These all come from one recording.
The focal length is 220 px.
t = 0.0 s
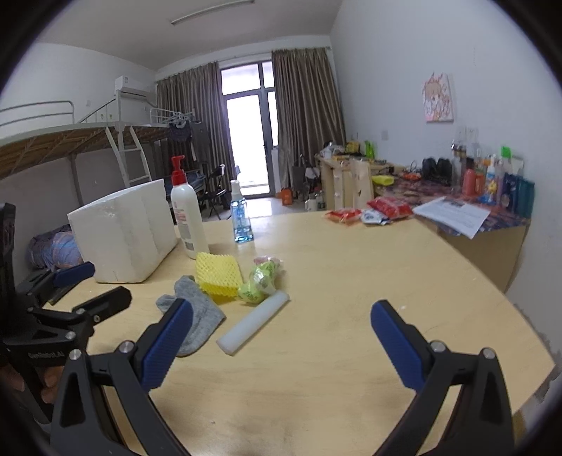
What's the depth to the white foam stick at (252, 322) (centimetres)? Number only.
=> 22.4
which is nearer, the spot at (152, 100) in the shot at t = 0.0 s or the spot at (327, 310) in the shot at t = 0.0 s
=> spot at (327, 310) in the shot at t = 0.0 s
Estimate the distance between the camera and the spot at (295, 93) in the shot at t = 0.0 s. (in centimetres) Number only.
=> 292.2
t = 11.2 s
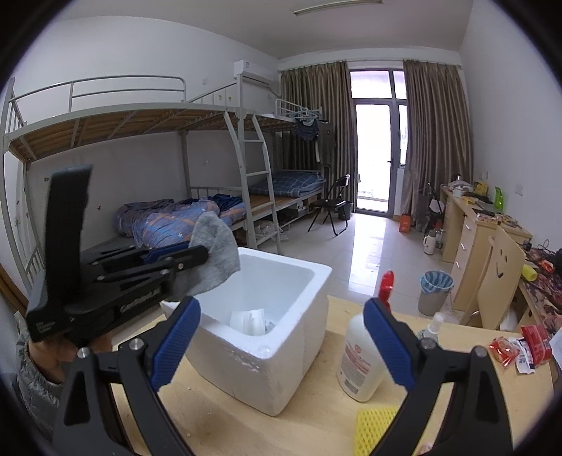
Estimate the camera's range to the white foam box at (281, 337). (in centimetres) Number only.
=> 18.1
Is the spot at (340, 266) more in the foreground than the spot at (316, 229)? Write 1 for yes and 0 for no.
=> 1
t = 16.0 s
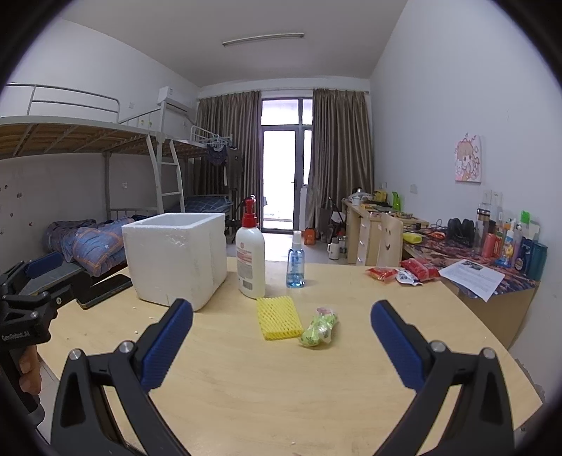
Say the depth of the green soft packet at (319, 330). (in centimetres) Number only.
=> 28.5
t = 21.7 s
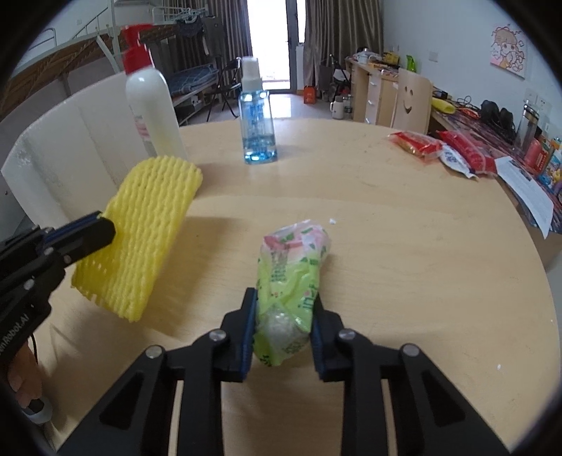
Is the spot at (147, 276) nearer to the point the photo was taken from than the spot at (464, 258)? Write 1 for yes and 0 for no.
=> 1
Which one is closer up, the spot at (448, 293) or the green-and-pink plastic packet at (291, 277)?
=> green-and-pink plastic packet at (291, 277)
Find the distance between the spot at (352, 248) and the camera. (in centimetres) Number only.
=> 16.3
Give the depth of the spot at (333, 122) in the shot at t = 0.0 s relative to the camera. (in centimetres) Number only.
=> 308.3
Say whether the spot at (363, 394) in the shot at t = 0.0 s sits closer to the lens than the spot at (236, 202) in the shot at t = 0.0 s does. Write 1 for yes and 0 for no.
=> 1
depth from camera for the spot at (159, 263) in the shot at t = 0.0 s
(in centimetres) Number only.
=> 38.3
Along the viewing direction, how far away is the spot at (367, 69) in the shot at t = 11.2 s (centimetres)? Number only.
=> 253.2
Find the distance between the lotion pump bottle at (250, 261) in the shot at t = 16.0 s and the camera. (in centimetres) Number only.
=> 40.2
